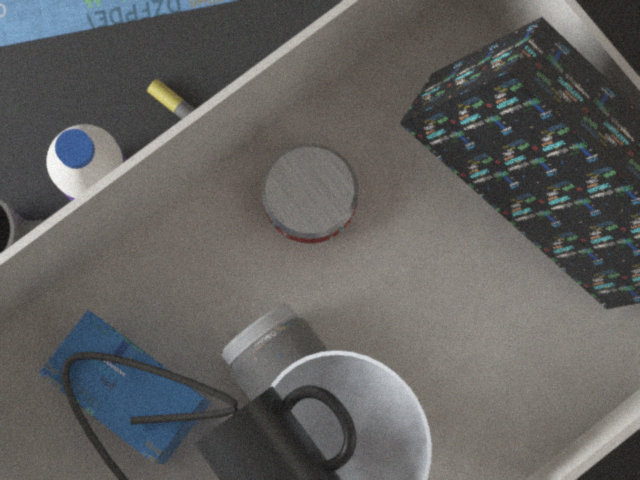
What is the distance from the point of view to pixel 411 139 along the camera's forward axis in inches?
48.30

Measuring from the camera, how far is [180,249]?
1212 mm

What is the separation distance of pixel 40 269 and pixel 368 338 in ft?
0.951

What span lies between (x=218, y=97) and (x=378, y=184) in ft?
0.705

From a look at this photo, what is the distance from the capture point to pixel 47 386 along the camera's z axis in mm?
1192

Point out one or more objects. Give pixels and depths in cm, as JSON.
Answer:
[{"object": "battery", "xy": [170, 99], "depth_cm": 122.3}, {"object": "box", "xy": [544, 152], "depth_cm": 104.0}]

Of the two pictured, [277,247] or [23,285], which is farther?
[277,247]

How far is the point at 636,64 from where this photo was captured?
4.069 feet

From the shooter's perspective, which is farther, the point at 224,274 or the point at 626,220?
the point at 224,274

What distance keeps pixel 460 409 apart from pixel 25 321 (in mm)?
391

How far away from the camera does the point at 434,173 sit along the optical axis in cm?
122.2

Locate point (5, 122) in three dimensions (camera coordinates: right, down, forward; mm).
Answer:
(-286, -107, 1235)

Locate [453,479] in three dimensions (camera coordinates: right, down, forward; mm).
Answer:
(116, 207, 1177)

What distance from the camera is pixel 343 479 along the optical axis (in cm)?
109.7

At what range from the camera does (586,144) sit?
3.293 ft

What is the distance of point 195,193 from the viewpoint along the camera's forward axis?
1.220 m

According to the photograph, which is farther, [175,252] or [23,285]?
[175,252]

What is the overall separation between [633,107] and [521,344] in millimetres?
261
